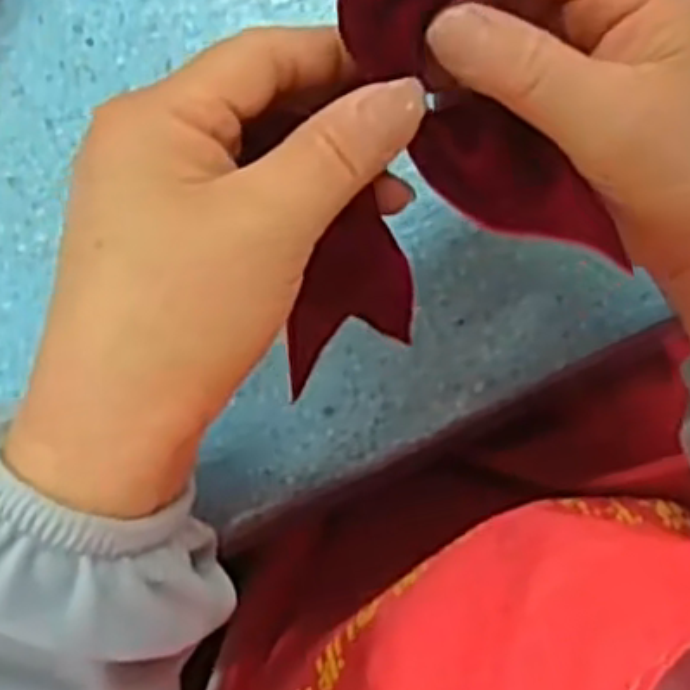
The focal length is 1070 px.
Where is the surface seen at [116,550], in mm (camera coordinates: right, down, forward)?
(-54, 47, 266)

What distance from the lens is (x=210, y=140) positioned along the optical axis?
261 mm

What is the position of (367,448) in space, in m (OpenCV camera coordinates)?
(0.008, 0.034, 0.379)

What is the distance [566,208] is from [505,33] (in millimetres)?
49

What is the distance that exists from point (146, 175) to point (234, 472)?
15.4 centimetres

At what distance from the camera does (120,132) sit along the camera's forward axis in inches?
10.05

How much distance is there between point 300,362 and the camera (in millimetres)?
306

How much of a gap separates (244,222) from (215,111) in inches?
1.35

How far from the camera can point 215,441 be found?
381mm

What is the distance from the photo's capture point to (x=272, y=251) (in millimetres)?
251

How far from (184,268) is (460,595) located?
133 millimetres

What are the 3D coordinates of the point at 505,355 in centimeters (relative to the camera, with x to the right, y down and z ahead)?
(5.6, 0.3, 37.7)

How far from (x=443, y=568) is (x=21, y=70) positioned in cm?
23.1

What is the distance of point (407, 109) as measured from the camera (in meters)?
0.27

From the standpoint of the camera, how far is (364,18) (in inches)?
10.36

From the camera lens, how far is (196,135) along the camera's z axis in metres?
0.26

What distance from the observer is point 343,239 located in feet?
0.97
